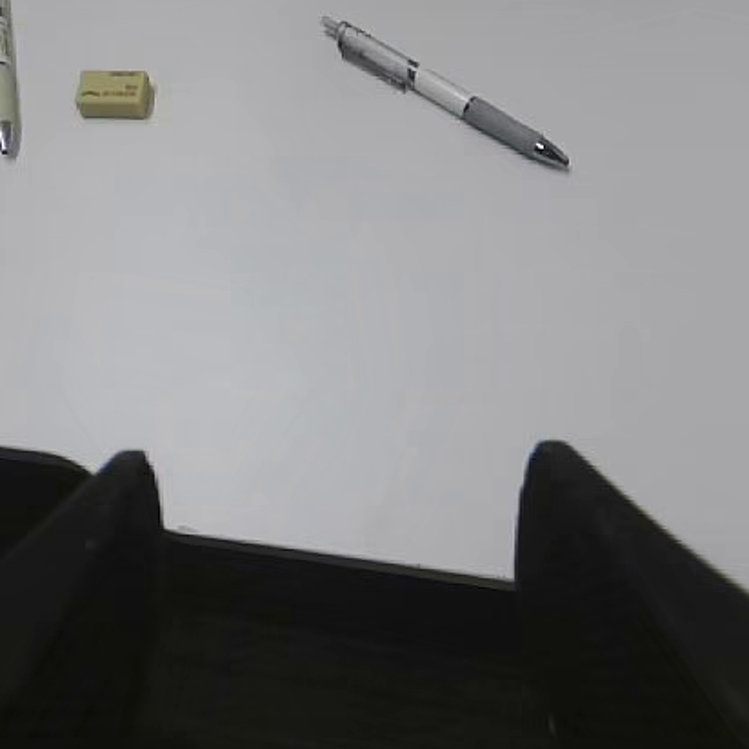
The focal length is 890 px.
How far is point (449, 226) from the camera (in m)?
0.40
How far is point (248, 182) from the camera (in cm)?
41.3
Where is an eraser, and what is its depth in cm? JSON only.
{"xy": [113, 95], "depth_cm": 42.9}
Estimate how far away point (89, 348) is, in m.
0.38
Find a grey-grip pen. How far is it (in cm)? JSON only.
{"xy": [448, 95], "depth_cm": 41.9}
